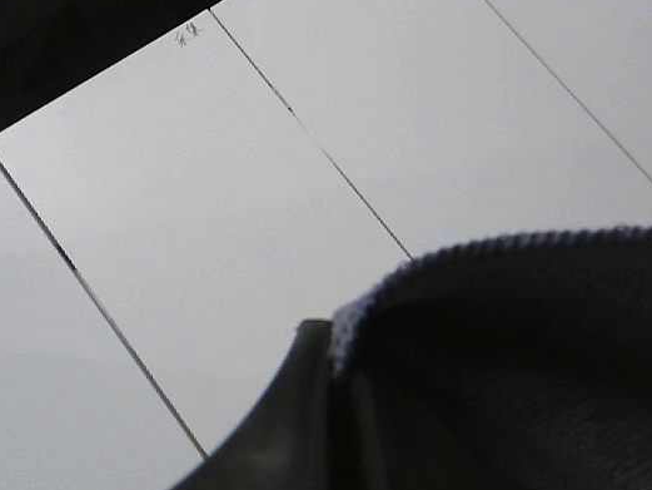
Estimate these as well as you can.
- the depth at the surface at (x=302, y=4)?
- About 99.9 centimeters from the camera.
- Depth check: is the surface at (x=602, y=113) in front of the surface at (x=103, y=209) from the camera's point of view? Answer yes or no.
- No.
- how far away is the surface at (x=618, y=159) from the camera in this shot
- It's 101.6 centimeters away.
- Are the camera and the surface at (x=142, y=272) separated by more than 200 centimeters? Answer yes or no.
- No.
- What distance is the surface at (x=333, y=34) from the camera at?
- Looks like 99.5 centimeters.
